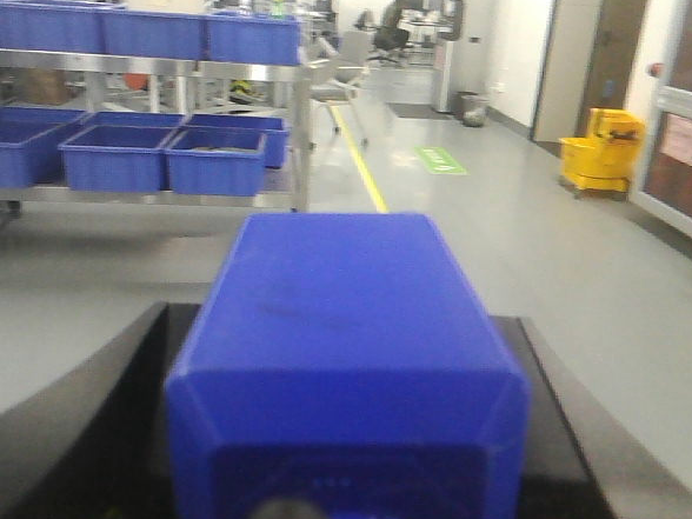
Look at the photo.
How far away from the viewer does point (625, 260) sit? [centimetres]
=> About 274.4 centimetres
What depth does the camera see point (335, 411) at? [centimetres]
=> About 7.0 centimetres
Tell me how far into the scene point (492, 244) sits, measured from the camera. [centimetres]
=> About 291.4 centimetres
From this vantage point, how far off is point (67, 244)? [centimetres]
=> About 247.0 centimetres
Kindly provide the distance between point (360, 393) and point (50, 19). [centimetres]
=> About 174.2 centimetres
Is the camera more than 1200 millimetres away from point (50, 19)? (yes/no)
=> Yes
